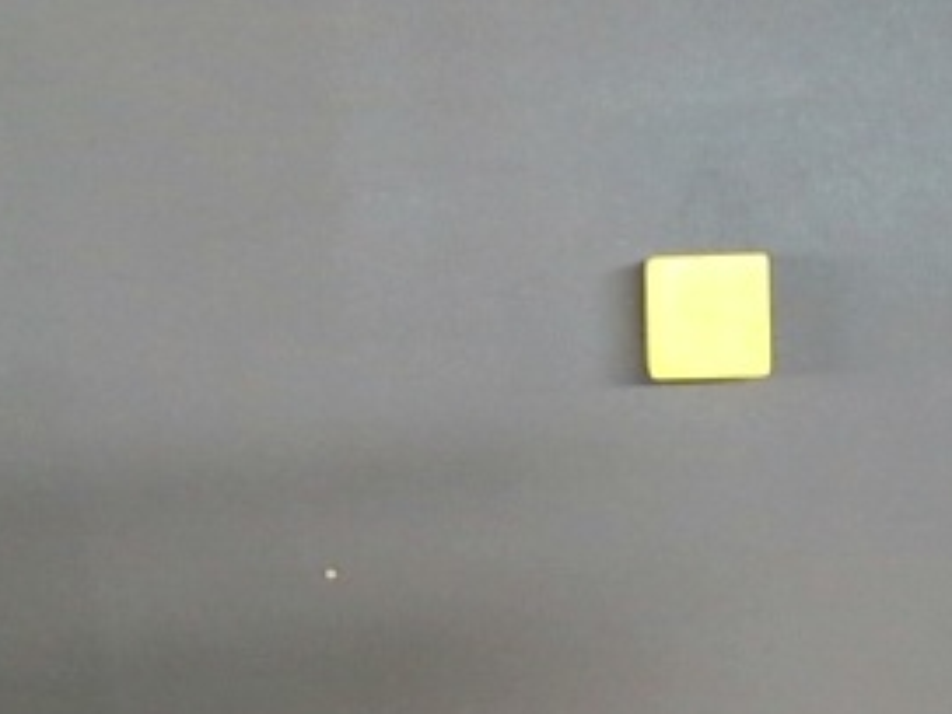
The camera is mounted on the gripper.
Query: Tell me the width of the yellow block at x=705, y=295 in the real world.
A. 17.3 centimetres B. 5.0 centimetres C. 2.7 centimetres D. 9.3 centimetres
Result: B. 5.0 centimetres
